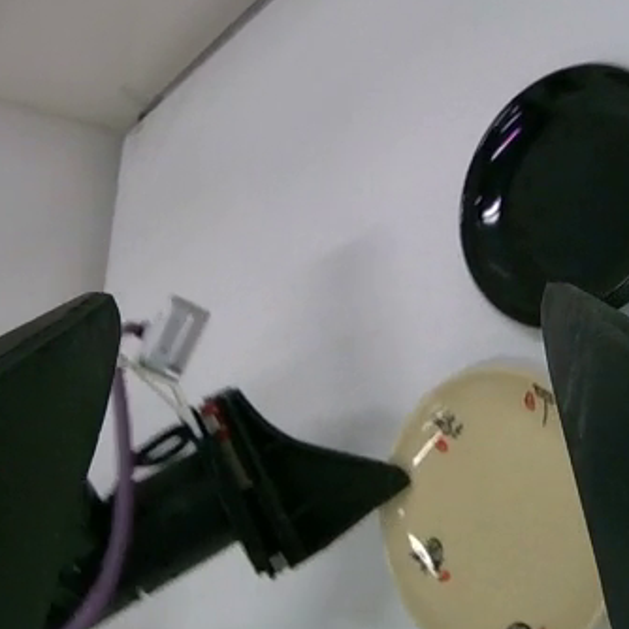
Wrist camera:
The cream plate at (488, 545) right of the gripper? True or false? true
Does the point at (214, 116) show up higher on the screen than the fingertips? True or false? True.
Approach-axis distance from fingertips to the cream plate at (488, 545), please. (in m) The cream plate at (488, 545): 0.037 metres.
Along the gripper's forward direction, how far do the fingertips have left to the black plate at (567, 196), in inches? About 7.5 inches along the axis.
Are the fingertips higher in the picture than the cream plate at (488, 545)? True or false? True.
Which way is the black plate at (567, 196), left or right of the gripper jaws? I'd say right.
